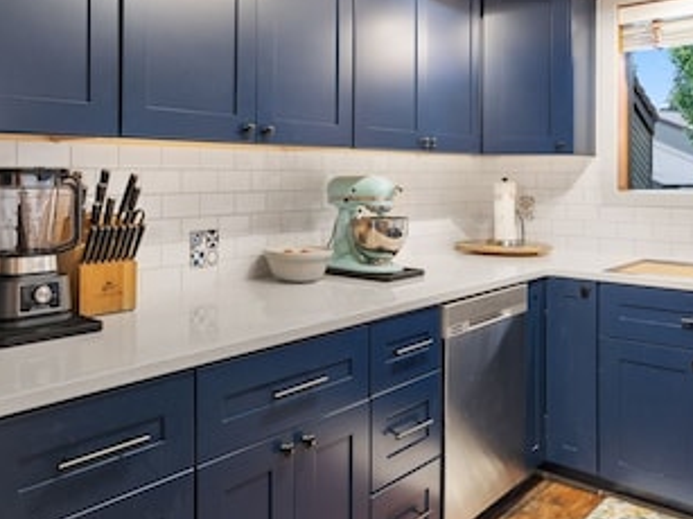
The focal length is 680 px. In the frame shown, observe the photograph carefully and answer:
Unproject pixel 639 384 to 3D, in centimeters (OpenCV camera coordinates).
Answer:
(115, 48, 290)

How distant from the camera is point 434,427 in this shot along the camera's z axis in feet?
7.87

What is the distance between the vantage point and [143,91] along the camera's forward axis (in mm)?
1748

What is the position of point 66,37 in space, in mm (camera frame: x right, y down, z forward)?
(-686, -543, 1556)

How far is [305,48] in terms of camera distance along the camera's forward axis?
2.26m

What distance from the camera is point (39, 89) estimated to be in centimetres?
152

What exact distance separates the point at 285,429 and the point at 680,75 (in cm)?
278

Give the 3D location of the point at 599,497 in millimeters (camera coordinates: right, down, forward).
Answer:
(1019, 955, 3049)

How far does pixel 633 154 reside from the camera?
3577mm

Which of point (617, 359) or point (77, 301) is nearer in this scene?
point (77, 301)

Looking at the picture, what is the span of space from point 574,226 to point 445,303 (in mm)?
1575

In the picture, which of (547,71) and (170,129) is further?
(547,71)

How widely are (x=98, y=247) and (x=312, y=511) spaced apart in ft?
3.00

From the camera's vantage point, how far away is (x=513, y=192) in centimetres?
353

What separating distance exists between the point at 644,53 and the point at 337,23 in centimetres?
191

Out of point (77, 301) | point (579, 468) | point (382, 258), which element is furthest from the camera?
point (579, 468)

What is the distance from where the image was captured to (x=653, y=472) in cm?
291

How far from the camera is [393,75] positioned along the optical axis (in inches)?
106

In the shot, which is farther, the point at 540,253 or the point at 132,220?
the point at 540,253

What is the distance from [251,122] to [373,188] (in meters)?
0.68

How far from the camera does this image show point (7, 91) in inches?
57.6

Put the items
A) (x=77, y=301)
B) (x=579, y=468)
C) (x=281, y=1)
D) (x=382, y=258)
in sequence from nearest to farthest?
(x=77, y=301), (x=281, y=1), (x=382, y=258), (x=579, y=468)

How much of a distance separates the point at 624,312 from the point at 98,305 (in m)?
2.07
